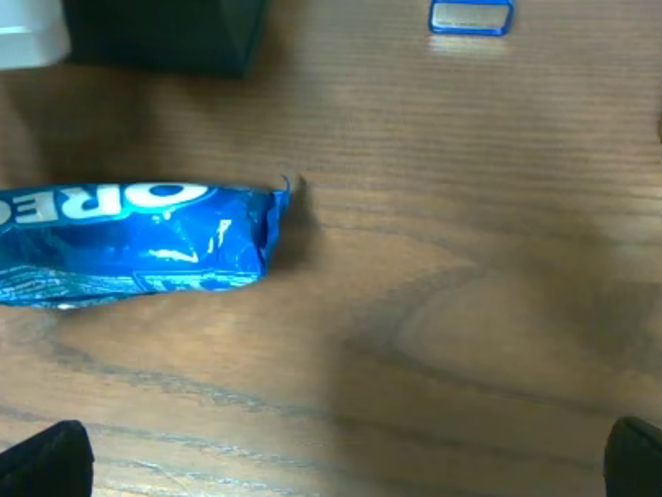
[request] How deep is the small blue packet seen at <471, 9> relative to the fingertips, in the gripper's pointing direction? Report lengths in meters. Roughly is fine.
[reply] 0.21
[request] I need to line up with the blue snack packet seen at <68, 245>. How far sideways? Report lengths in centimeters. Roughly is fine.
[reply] 10 left
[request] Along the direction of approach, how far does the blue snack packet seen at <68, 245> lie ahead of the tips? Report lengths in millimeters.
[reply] 97
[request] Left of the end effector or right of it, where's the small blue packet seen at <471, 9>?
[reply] right
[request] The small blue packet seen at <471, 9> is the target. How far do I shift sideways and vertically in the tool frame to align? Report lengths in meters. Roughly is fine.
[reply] 0.06 right and 0.08 up
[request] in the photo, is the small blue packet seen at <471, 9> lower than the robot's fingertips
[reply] no
